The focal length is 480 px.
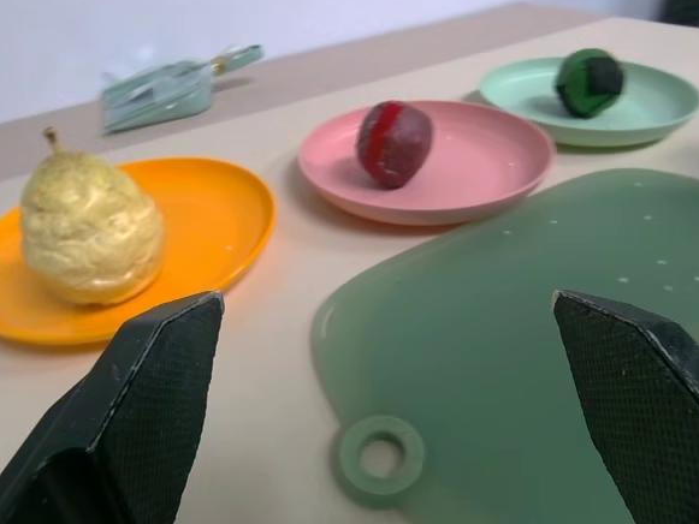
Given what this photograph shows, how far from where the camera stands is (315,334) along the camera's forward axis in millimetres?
248

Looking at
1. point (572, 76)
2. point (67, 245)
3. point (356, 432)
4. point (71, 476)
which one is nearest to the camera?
point (71, 476)

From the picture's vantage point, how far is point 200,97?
1.763 ft

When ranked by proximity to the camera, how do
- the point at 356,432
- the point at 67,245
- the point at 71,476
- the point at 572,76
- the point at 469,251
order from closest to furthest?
1. the point at 71,476
2. the point at 356,432
3. the point at 67,245
4. the point at 469,251
5. the point at 572,76

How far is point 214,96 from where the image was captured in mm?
581

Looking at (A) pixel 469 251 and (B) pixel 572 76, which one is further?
(B) pixel 572 76

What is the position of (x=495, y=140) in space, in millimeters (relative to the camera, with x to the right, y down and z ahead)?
(124, -104, 404)

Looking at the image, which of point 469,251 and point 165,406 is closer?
point 165,406

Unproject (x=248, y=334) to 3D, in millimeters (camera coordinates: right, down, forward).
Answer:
(-53, 39, 252)

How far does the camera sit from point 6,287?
283 millimetres

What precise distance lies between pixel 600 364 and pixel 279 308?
20.3cm

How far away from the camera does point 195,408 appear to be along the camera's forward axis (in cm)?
8.2

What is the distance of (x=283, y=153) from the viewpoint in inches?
16.97

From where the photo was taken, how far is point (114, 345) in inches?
2.78

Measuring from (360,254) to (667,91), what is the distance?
36.2cm

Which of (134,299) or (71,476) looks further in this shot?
(134,299)

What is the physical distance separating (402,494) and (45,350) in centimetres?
20.1

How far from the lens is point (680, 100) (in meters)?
0.428

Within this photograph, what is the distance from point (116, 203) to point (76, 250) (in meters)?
0.031

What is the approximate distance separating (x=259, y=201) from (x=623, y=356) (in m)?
0.295

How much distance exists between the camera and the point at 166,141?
18.91 inches

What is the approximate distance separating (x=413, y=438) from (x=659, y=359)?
0.462 ft

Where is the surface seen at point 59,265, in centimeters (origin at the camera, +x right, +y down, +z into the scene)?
(-15.0, 0.1, 24.2)
